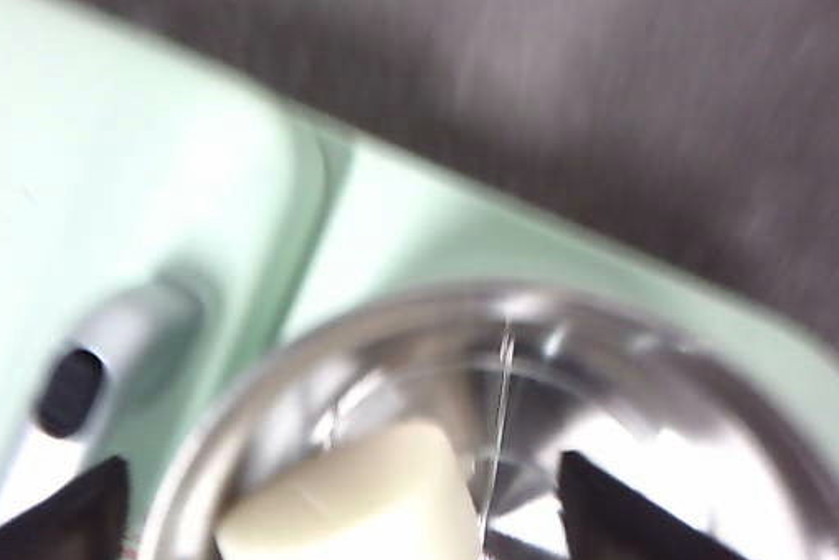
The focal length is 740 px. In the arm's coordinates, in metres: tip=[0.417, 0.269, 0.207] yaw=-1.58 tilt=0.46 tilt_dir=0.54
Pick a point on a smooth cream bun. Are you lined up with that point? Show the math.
Smooth cream bun: at (355, 559)
Where the gripper would land: (403, 429)
Offset right in the picture ≈ -0.007 m
Offset up in the picture ≈ -0.024 m
Picture right, in the arm's axes = (cos(yaw), sin(yaw)) = (cos(-1.58), sin(-1.58)) = (-0.009, -1.000)
Picture up, in the arm's axes = (-sin(yaw), cos(yaw)) = (1.000, -0.009)
Move = offset right × picture right + offset up × picture up = -0.007 × (-0.009, -1.000) + (-0.024) × (1.000, -0.009) = (-0.024, 0.007) m
New position = tip + move = (0.417, 0.269) + (-0.024, 0.007) = (0.393, 0.276) m
Length of the move = √((-0.024)² + 0.007²) = 0.025 m
Lined up (within 0.02 m)? 0.025 ≥ 0.02, so no
